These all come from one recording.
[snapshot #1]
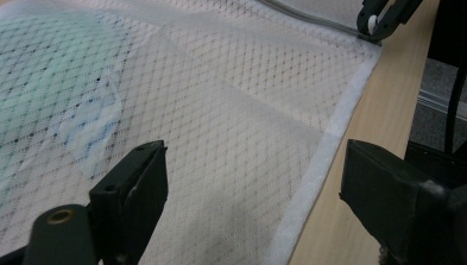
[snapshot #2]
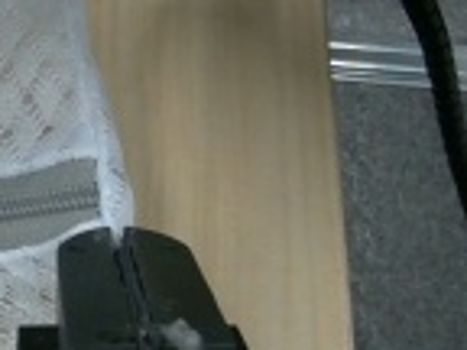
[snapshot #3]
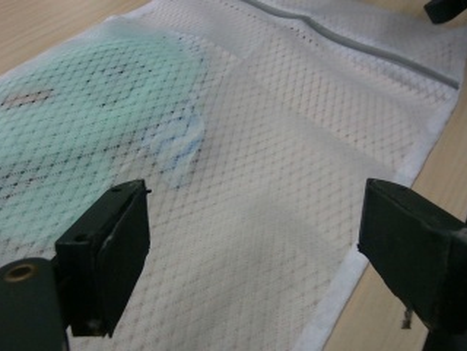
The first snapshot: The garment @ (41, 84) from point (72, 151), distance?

about 49 millimetres

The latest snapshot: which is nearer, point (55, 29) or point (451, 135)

point (451, 135)

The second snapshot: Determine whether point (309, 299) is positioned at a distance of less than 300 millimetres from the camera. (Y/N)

Y

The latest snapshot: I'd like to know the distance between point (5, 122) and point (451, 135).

about 314 millimetres

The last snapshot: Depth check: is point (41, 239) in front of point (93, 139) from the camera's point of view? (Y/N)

Y

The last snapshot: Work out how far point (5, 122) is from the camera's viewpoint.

about 194 millimetres

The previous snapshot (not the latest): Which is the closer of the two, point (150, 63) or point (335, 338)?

point (335, 338)

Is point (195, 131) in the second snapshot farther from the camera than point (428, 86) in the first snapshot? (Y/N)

N

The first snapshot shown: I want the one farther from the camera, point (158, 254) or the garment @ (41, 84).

the garment @ (41, 84)

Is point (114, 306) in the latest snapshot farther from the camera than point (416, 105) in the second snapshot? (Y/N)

N

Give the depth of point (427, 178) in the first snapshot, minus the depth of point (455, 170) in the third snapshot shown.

-156 millimetres

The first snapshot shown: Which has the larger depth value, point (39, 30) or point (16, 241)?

point (39, 30)

